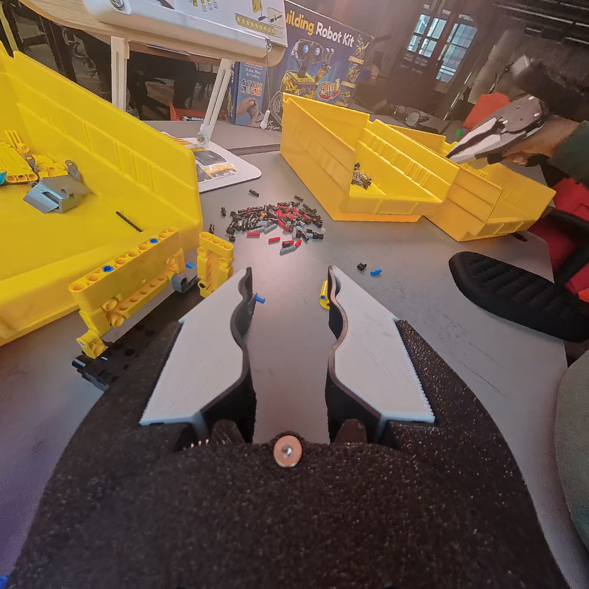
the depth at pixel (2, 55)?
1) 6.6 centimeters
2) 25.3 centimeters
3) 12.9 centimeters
2)
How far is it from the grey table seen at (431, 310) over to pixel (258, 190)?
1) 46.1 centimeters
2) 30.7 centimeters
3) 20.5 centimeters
2)
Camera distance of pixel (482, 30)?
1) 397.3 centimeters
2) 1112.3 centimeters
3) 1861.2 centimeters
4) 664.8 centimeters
1)
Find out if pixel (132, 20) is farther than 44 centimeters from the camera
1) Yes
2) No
2)
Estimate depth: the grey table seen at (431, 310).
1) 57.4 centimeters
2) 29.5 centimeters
2)
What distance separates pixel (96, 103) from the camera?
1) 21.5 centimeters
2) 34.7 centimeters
1)
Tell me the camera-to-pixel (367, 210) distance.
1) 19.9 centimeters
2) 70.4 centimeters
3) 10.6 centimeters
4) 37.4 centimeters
4)
